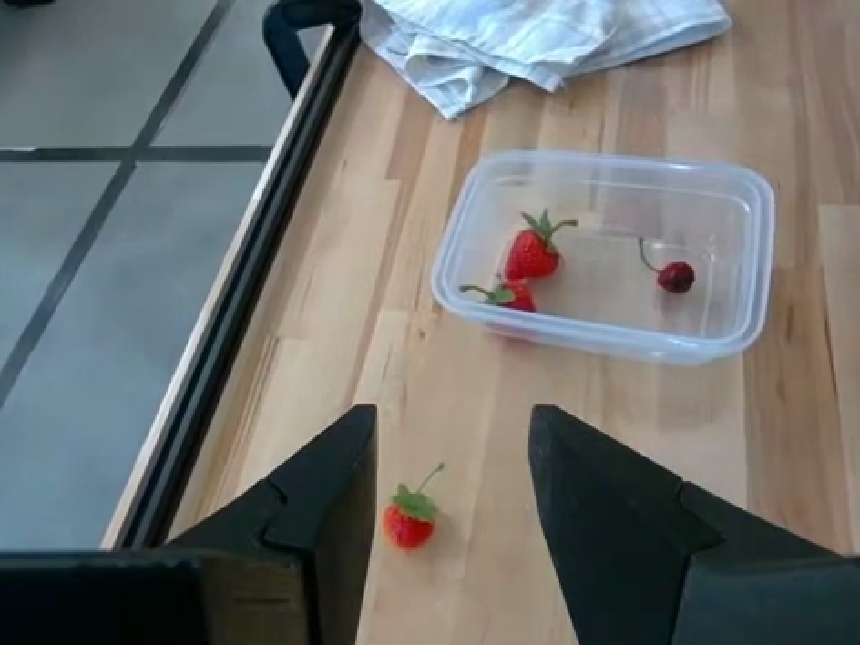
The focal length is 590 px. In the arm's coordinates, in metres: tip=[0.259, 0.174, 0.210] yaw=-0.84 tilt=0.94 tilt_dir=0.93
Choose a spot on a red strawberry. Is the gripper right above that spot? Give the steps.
Red strawberry: at (509, 294)
Going straight down, the gripper lands at: (550, 603)
Offset right in the image ~ -0.003 m
Offset up in the image ~ 0.179 m
Image right, in the arm's axes = (cos(yaw), sin(yaw)) = (cos(-0.84), sin(-0.84)) = (0.667, -0.745)
Image up, in the arm's axes = (-sin(yaw), cos(yaw)) = (0.745, 0.667)
Move = offset right * image right + offset up * image up = -0.003 * (0.667, -0.745) + 0.179 * (0.745, 0.667) = (0.131, 0.122) m
Target = tip + move = (0.259, 0.174) + (0.131, 0.122) = (0.390, 0.296) m
Distance to move = sqrt(0.131**2 + 0.122**2) = 0.179 m
Lined up (within 0.02 m)? 0.179 >= 0.02, so no
